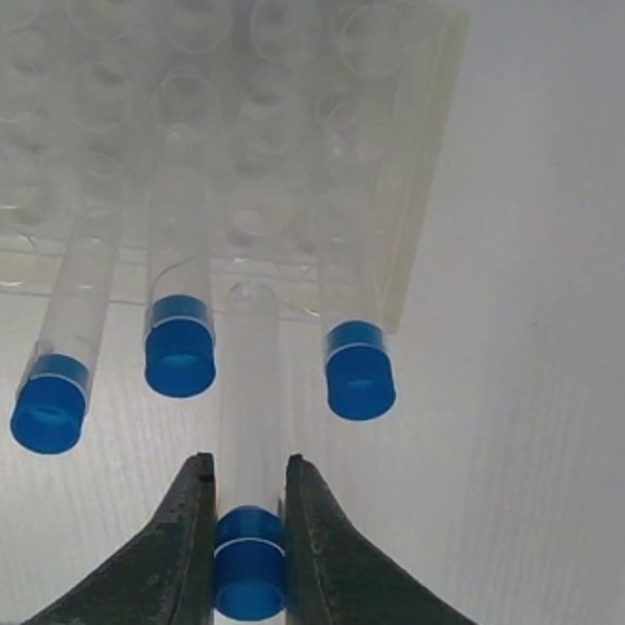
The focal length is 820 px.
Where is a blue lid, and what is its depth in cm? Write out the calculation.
Position in the image: (358, 372)
Edges: (353, 322), (364, 419)
Size in the image = sqrt((364 - 353)**2 + (419 - 322)**2) = 98 px
Real size ~ 1.9 cm
Depth = focal length * real size / size in the image = 820 * 1.9 / 98 = 15.9 cm
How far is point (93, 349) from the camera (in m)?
0.164
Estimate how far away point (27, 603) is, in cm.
28.2
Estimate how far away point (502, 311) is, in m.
0.243
